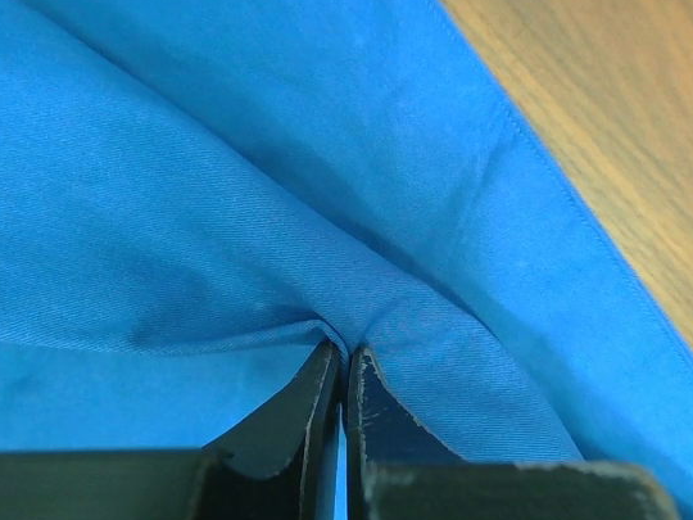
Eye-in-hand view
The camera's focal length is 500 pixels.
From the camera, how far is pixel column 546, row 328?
about 17.4 centimeters
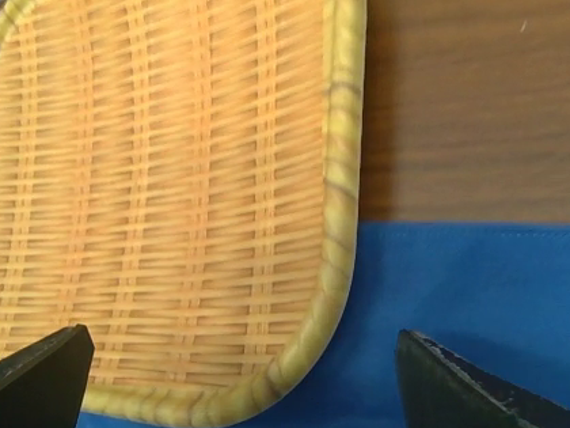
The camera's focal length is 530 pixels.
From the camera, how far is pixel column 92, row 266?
about 22.6 centimeters
